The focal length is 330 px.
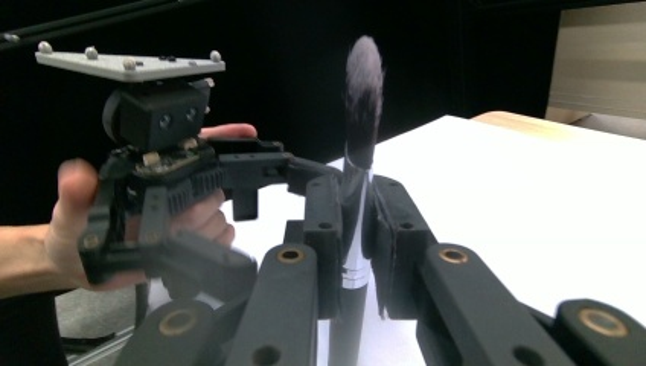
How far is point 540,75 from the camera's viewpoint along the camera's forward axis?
1112mm

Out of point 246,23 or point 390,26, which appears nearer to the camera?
point 246,23

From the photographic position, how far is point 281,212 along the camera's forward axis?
41.8cm

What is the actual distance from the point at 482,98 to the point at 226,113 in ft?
3.269

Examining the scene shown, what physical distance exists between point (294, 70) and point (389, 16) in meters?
0.400

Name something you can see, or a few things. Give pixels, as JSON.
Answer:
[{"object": "brush", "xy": [358, 153]}]

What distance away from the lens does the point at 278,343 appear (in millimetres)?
44

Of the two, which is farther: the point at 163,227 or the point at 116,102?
the point at 116,102

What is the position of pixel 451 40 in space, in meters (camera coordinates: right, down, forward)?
(0.511, -0.562, 1.292)

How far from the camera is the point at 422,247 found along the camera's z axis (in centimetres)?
7.2

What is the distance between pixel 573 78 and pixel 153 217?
5.555 ft

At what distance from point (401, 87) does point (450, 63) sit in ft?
0.827

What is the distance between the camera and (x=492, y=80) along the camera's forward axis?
1249mm

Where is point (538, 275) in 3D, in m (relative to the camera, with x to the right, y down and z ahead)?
(0.164, 0.070, 0.249)

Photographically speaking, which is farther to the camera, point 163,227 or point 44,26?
point 44,26

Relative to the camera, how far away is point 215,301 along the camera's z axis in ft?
0.396

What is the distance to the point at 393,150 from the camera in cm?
50.2

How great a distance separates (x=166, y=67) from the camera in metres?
0.163
